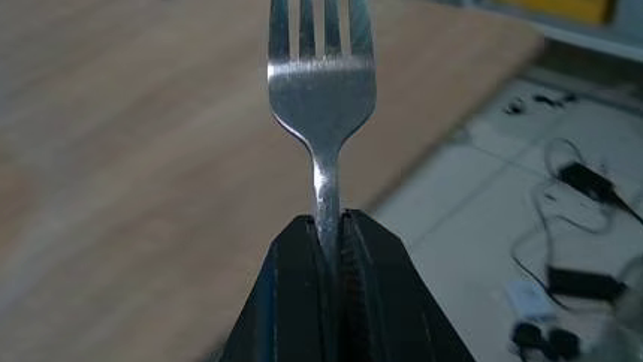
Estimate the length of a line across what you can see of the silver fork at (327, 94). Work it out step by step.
Real size: about 2.1 cm
Edges: (271, 99), (374, 91)
Apparent size = sqrt((374 - 271)^2 + (99 - 91)^2) = 103 px
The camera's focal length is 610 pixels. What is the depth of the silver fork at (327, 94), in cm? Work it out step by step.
Distance = focal length * real size / apparent size = 610 * 2.1 / 103 = 12.4 cm
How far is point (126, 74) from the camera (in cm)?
35.2
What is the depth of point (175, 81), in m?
0.34
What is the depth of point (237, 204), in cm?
24.3
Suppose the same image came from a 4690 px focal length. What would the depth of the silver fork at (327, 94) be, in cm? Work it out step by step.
Distance = focal length * real size / apparent size = 4690 * 2.1 / 103 = 95.6 cm
